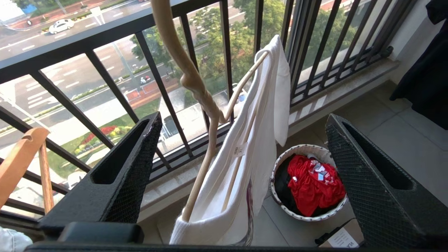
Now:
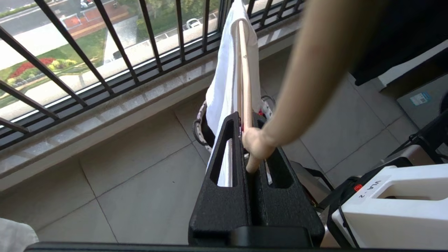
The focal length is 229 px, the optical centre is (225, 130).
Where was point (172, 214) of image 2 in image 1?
out of view
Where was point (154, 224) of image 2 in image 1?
out of view
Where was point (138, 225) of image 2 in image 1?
out of view
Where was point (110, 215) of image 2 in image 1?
out of view
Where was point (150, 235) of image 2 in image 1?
out of view
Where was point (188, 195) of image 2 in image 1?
out of view
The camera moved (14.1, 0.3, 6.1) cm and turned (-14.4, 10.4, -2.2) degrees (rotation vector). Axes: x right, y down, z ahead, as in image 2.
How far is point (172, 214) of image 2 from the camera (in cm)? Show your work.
In image 1: out of view, so can't triangulate
Estimated depth ≈ 110.5 cm
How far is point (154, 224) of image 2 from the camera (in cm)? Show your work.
In image 1: out of view, so can't triangulate
Estimated depth ≈ 107.9 cm
